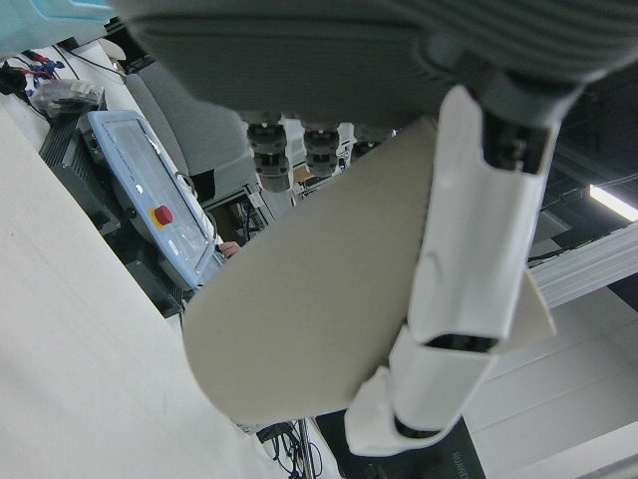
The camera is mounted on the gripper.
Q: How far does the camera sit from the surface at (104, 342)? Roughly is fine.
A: Close to 48cm.
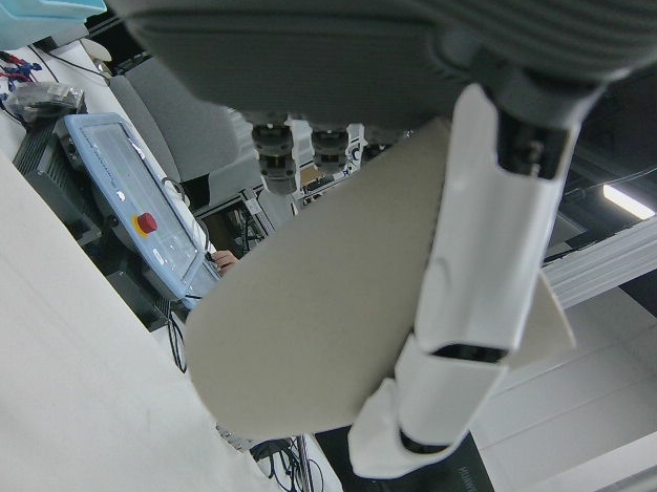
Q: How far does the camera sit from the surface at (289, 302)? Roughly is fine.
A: Close to 12cm.
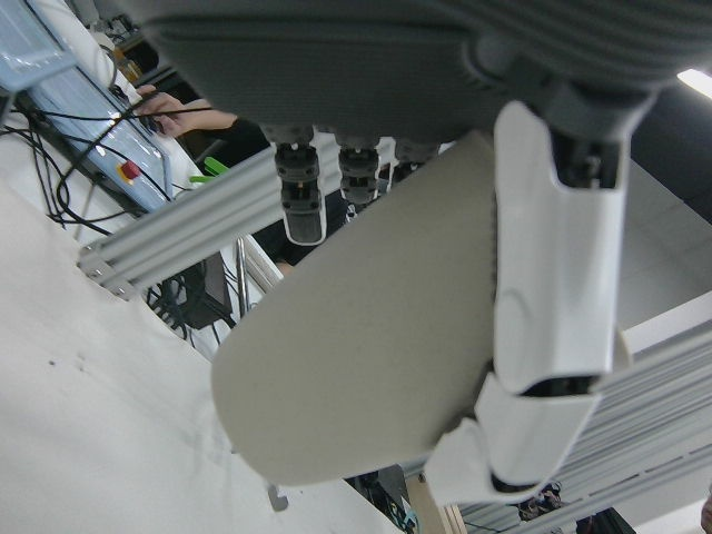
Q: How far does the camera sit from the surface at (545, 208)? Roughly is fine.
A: Close to 7cm.
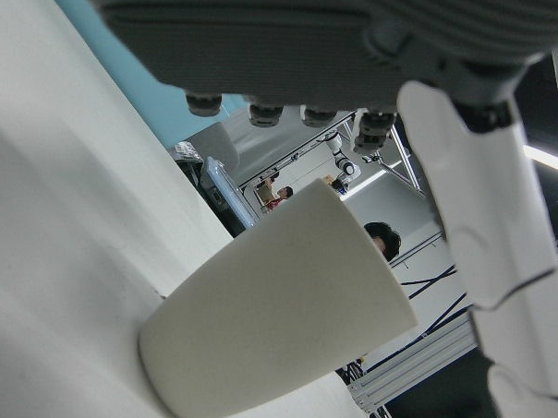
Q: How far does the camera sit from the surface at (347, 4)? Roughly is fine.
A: Close to 7cm.
